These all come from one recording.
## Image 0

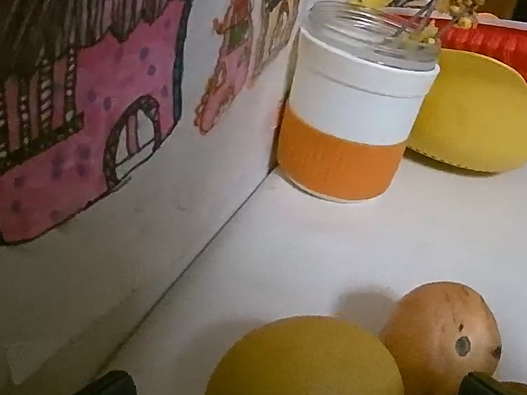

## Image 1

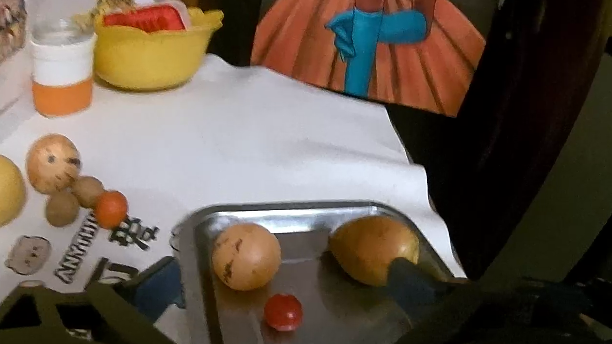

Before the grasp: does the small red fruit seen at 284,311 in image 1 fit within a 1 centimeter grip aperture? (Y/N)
N.

